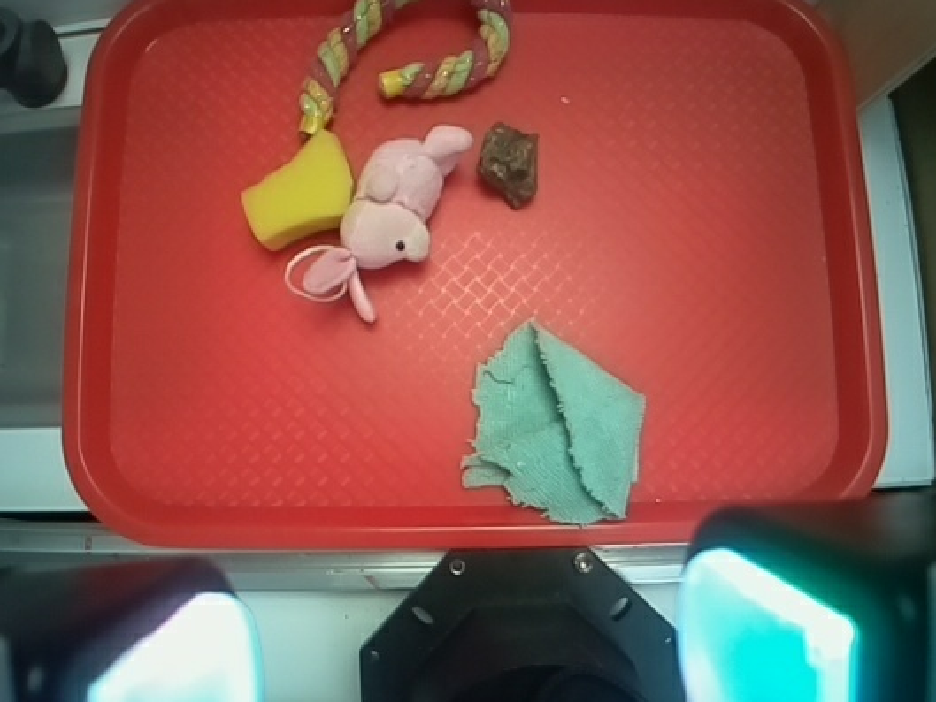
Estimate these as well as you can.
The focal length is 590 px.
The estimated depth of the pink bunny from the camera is 26.2 cm.
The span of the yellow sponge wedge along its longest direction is 5.5 cm.
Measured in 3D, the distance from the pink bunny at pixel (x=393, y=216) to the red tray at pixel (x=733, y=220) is 18.0 cm.
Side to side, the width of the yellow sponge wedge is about 3.6 cm.
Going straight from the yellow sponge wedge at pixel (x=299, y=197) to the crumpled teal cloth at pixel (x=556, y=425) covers 16.2 cm.
